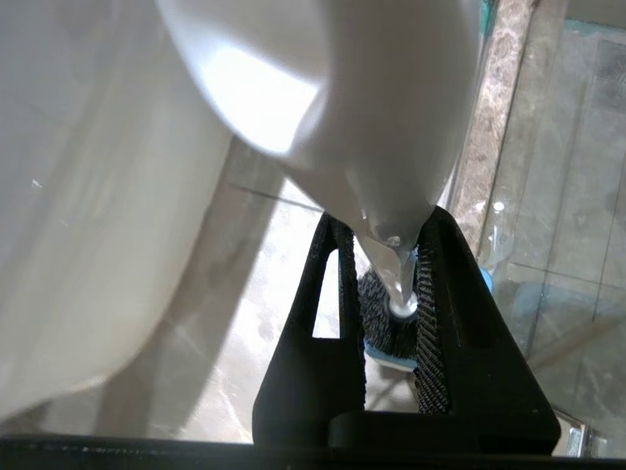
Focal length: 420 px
Which is farther from the spot the photo was taken from, the spot at <223, 394> or the spot at <137, 244>?
Answer:
The spot at <223, 394>.
Could you estimate how far the spot at <576, 90> is from the camera? Answer in centimetres.
Answer:
About 53.6 cm.
For this image, determine the depth of the spot at <575, 262>. Answer in centimetres.
Answer:
About 50.1 cm.
What distance separates the spot at <543, 281> from the camera? Answer in centimetres.
Answer:
About 50.2 cm.
Checking: how far is the spot at <539, 34> from my camera right now? Answer in centimetres.
Answer:
About 51.4 cm.
